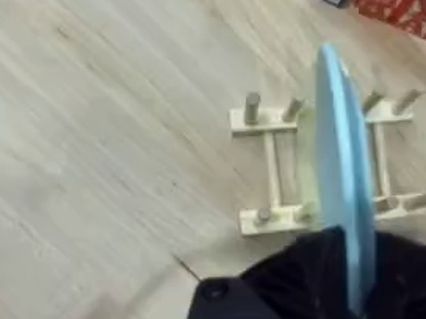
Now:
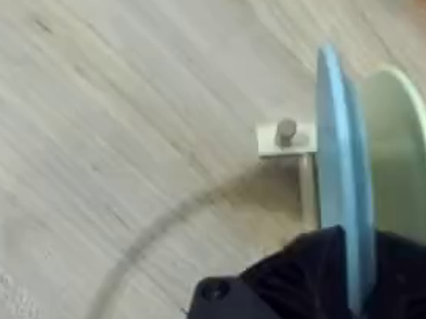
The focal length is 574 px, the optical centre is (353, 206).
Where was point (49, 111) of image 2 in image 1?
[67, 100]
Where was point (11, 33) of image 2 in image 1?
[37, 40]
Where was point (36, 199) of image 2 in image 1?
[56, 168]
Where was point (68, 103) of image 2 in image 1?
[82, 94]
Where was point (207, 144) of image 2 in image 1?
[192, 125]
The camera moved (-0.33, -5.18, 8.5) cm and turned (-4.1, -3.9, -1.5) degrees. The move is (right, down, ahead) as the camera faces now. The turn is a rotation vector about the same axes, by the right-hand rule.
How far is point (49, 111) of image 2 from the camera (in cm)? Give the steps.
Match in image 1: (67, 100)
Lens distortion: small
Without the rotation = (67, 100) rotated by (4.1, 3.9, 1.5) degrees = (113, 54)
Disparity in x = 113 - 49 = 64 px
Pixels from centre = 113 - 353 = -240 px
Depth = (focal length × move right - pixels from centre × move ahead) / disparity = (574 × (-0.33) - (-240) × 8.5) / 64 = (-189.42 - (-2040)) / 64 = 1850.58 / 64 = 28.9 cm
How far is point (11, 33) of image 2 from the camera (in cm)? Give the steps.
Match in image 1: (37, 40)
Lens distortion: small
Without the rotation = (37, 40) rotated by (4.1, 3.9, 1.5) degrees = (84, -7)
Disparity in x = 84 - 11 = 73 px
Pixels from centre = 84 - 353 = -269 px
Depth = (focal length × move right - pixels from centre × move ahead) / disparity = (574 × (-0.33) - (-269) × 8.5) / 73 = (-189.42 - (-2286.5)) / 73 = 2097.08 / 73 = 28.7 cm
